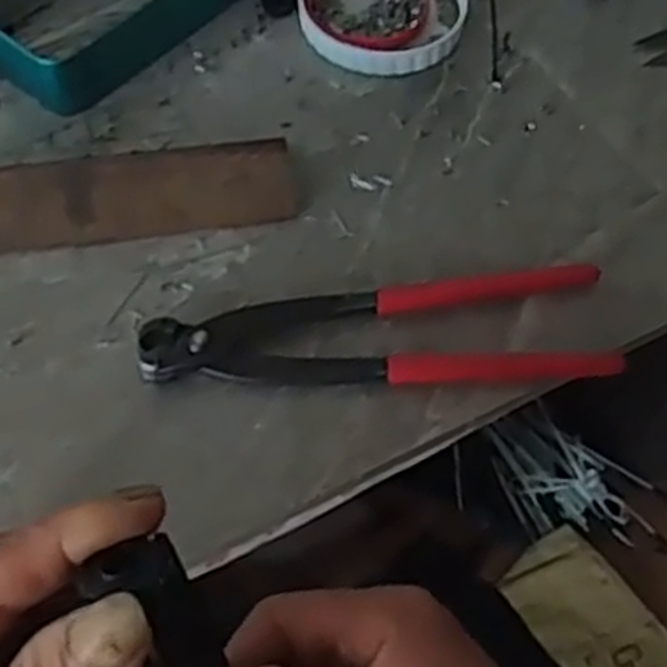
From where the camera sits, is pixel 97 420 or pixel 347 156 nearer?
pixel 97 420

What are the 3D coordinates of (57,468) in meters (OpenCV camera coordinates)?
(-0.106, 0.051, 0.412)

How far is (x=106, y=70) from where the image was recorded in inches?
19.90

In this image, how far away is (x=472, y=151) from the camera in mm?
495

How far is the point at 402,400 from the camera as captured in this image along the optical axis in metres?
0.422

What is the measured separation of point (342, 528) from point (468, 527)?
0.541 ft

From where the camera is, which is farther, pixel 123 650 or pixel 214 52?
pixel 214 52

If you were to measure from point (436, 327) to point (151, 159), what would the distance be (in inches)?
5.82

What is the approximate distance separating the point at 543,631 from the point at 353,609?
3.058ft

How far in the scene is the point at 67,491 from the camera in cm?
40.8

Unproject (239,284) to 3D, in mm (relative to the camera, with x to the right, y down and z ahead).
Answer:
(-41, -22, 454)

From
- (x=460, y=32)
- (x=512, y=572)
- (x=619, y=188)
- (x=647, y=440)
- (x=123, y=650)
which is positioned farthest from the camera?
(x=512, y=572)

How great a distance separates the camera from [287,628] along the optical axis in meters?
0.317

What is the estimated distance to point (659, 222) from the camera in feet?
1.553

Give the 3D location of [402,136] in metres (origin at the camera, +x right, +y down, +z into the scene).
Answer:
(0.035, -0.099, 0.501)

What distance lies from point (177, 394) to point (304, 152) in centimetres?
14.2

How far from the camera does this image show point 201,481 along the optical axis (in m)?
0.407

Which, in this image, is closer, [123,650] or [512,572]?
[123,650]

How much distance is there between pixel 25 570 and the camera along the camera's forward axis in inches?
10.20

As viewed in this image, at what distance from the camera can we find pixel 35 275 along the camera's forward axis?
1.505 ft

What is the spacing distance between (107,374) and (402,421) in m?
0.123

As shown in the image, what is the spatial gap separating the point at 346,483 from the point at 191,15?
0.892ft

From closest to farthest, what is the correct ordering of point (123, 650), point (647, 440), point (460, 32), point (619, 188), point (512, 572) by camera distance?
point (123, 650) < point (619, 188) < point (460, 32) < point (647, 440) < point (512, 572)
